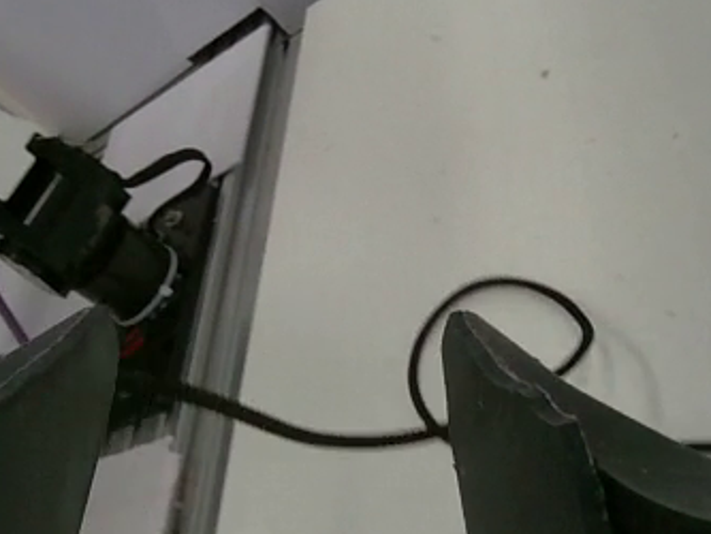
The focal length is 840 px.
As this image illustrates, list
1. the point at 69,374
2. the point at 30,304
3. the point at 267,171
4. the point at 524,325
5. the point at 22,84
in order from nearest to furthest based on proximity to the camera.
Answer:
the point at 69,374 < the point at 524,325 < the point at 267,171 < the point at 30,304 < the point at 22,84

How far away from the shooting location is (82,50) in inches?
32.17

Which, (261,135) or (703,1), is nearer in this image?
(703,1)

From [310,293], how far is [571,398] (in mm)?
396

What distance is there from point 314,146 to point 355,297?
6.30 inches

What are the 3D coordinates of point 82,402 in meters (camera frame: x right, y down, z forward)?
(-0.042, 0.021, 0.127)

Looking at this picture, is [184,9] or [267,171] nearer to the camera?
[267,171]

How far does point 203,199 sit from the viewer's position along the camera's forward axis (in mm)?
630

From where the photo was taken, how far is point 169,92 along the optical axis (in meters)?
0.823

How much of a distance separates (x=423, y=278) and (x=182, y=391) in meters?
0.174

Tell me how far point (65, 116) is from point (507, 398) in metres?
0.859

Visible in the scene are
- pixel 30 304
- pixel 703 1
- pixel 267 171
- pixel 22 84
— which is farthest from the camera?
pixel 22 84

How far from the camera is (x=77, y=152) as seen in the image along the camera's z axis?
1.689ft

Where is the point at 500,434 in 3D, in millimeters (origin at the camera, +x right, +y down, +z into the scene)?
(19, 22, 110)

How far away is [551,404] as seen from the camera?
0.100 m

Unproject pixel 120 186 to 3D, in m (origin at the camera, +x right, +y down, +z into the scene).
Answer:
(-0.155, -0.053, 0.542)

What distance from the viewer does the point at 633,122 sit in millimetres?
408

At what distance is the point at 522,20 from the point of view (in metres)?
0.515

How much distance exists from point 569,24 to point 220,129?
1.041 ft

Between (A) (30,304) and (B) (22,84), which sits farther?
(B) (22,84)

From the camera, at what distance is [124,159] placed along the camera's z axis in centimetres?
79.7

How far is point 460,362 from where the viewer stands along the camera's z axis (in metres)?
0.140

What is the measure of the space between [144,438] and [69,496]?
41.6cm
